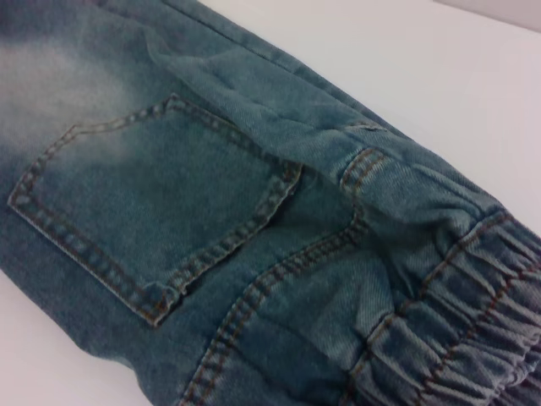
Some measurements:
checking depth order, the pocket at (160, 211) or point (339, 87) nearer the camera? pocket at (160, 211)
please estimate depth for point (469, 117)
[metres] 0.294
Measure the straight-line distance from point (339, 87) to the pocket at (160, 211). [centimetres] 13.5
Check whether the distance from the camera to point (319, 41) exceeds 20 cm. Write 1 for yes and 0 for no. 1
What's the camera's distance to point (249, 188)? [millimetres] 277
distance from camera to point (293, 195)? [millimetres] 270
